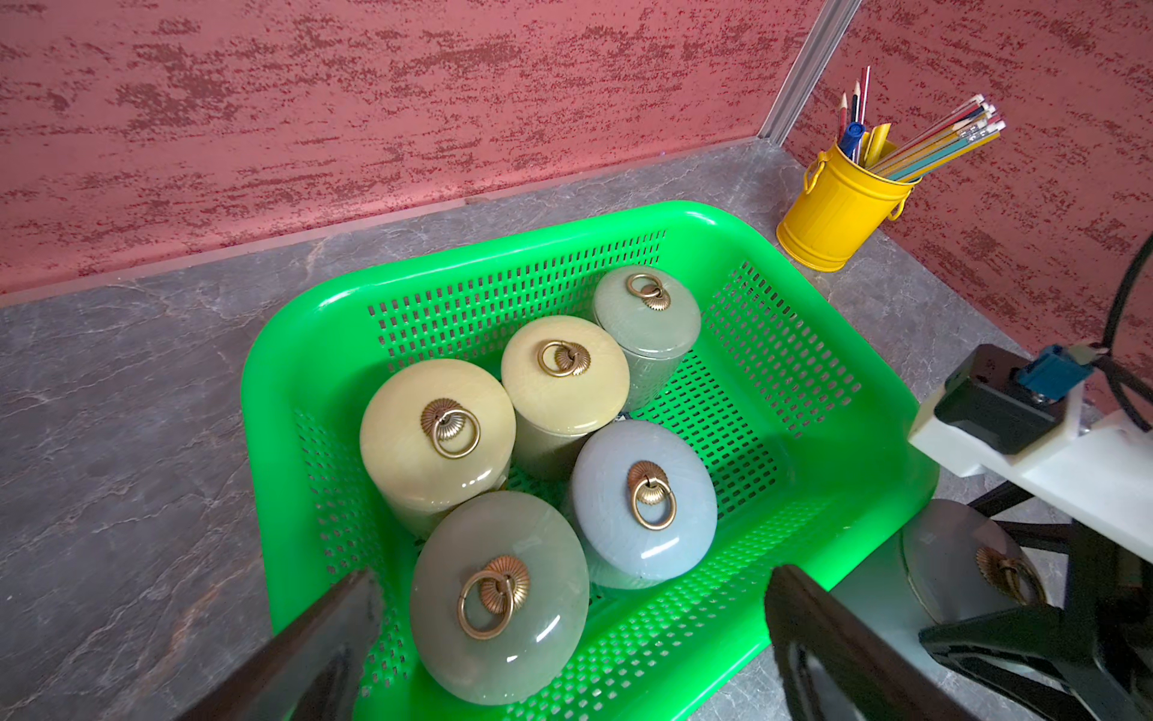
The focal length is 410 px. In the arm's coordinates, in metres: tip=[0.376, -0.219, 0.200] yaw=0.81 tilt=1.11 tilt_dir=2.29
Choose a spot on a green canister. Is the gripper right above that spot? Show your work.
Green canister: at (498, 649)
Where the gripper would land: (534, 627)
Error right in the picture: about -0.014 m
Error up in the picture: about -0.007 m
Picture right, in the arm's axes = (cos(yaw), sin(yaw)) = (cos(0.81), sin(0.81)) = (0.689, 0.724)
Picture up, in the arm's axes = (-sin(yaw), cos(yaw)) = (-0.724, 0.689)
Move = error right * picture right + error up * picture up = -0.014 * (0.689, 0.724) + (-0.007) * (-0.724, 0.689) = (-0.005, -0.015) m
Target = tip + move = (0.376, -0.219) + (-0.005, -0.015) = (0.371, -0.234) m
Distance to move = sqrt((-0.005)^2 + (-0.015)^2) = 0.016 m
Lined up (within 0.02 m)? 0.016 < 0.02, so yes
